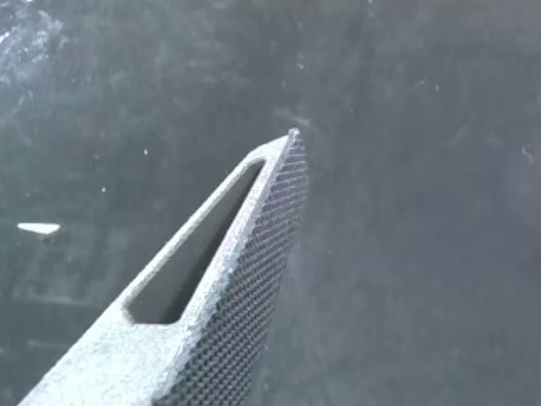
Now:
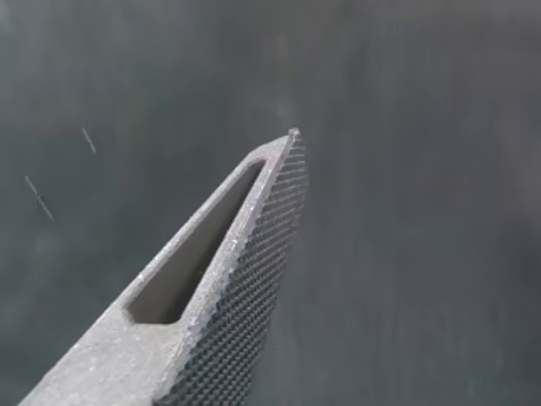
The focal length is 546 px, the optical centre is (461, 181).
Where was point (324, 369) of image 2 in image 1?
[341, 335]
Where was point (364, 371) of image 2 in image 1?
[373, 337]
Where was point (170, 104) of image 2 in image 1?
[206, 115]
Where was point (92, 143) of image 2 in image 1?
[145, 149]
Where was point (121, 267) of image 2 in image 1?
hidden
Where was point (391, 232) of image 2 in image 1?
[393, 225]
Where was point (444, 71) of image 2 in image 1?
[438, 84]
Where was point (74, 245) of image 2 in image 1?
[138, 236]
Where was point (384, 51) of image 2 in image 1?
[386, 65]
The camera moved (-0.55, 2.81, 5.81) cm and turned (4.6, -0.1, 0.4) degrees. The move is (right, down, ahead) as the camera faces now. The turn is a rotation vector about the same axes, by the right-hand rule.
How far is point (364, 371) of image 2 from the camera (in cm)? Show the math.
In image 1: (373, 337)
Lens distortion: small
With the camera's turn undone = (373, 337) rotated by (-4.6, 0.1, -0.4) degrees = (373, 386)
Shift in y = 386 - 371 = 15 px
Pixels from centre = 386 - 181 = 205 px
Depth = (focal length · move down - pixels from centre · move ahead) / shift = (546 · 2.81 - 205 · 5.81) / 15 = (1534.26 - 1191.05) / 15 = 343.21 / 15 = 22.9 cm
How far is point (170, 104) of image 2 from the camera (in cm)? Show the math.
In image 1: (206, 115)
Lens distortion: small
With the camera's turn undone = (206, 115) rotated by (-4.6, 0.1, -0.4) degrees = (208, 161)
Shift in y = 161 - 104 = 57 px
Pixels from centre = 161 - 181 = -20 px
Depth = (focal length · move down - pixels from centre · move ahead) / shift = (546 · 2.81 - (-20) · 5.81) / 57 = (1534.26 - (-116.2)) / 57 = 1650.46 / 57 = 29.0 cm
